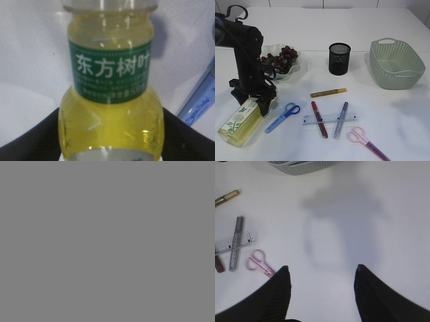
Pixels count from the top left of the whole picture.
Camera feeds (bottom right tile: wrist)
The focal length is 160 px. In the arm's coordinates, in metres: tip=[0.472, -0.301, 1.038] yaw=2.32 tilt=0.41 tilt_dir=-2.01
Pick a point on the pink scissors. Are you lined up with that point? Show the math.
Pink scissors: at (256, 263)
Spot straight below the gripper: (337, 240)
Offset right in the picture ~ -0.189 m
Offset up in the picture ~ -0.054 m
Picture right, in the arm's axes = (cos(yaw), sin(yaw)) = (cos(2.32), sin(2.32)) = (-0.681, 0.732)
Picture up, in the arm's axes = (-sin(yaw), cos(yaw)) = (-0.732, -0.681)
Move = offset right * picture right + offset up * picture up = -0.189 * (-0.681, 0.732) + (-0.054) * (-0.732, -0.681) = (0.168, -0.102) m
Goal = tip + move = (0.472, -0.301) + (0.168, -0.102) = (0.640, -0.403) m
Distance to move = sqrt(0.168**2 + (-0.102)**2) = 0.197 m
Lined up (within 0.02 m)? 0.197 >= 0.02, so no
